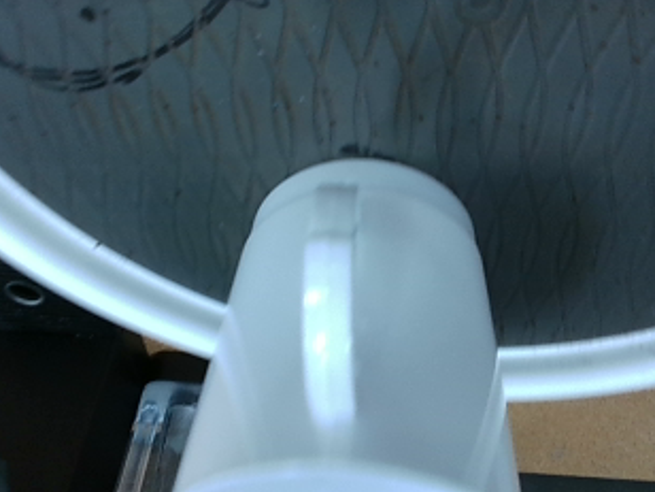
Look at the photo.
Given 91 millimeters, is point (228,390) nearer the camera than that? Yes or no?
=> no
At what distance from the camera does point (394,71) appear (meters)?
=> 0.147 meters or so.
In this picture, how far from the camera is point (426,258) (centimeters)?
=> It's 14.6 centimeters away.
